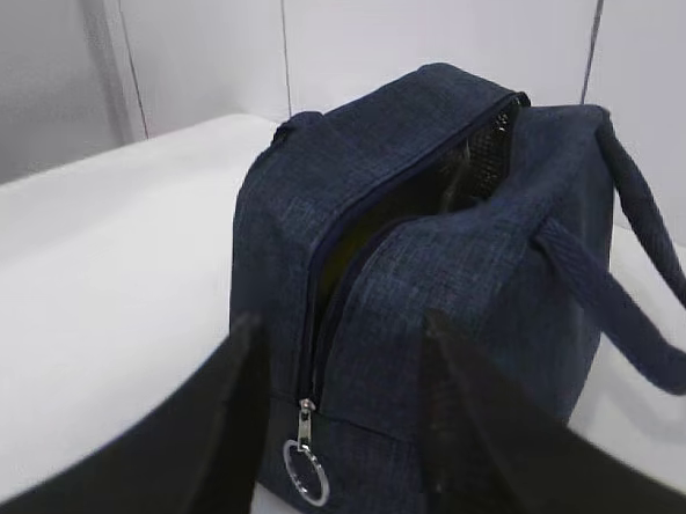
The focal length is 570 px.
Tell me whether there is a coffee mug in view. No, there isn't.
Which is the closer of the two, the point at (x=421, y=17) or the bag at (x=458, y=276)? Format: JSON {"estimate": "bag at (x=458, y=276)"}
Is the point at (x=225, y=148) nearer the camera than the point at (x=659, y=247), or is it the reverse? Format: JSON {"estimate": "point at (x=659, y=247)"}
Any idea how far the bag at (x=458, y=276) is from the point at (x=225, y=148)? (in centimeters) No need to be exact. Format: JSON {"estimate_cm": 61}
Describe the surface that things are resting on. A plain white surface
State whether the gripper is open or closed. The gripper is open.
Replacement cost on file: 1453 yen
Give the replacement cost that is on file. 1453 yen
